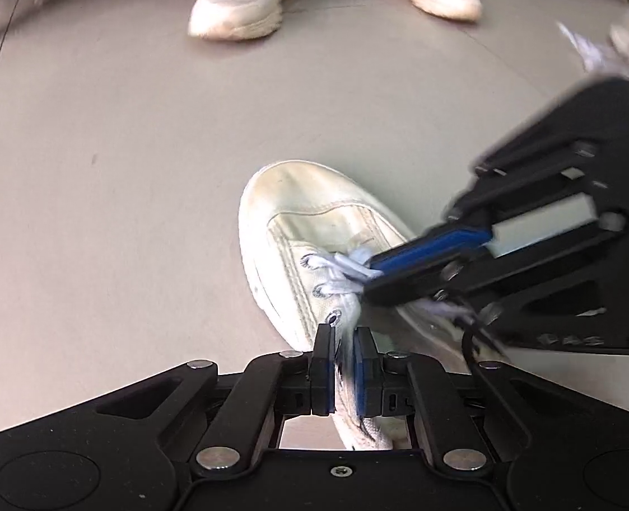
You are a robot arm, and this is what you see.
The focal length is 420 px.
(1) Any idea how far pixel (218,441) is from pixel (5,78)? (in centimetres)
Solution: Approximately 50.6 cm.
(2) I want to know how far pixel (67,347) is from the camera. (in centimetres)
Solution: Roughly 20.8 cm.
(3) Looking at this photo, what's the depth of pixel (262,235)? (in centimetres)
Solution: About 22.3 cm.
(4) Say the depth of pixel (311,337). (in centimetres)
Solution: Its depth is about 19.1 cm.
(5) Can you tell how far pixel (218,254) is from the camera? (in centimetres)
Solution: It's roughly 25.2 cm from the lens.
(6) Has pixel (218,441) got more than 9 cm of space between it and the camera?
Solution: No
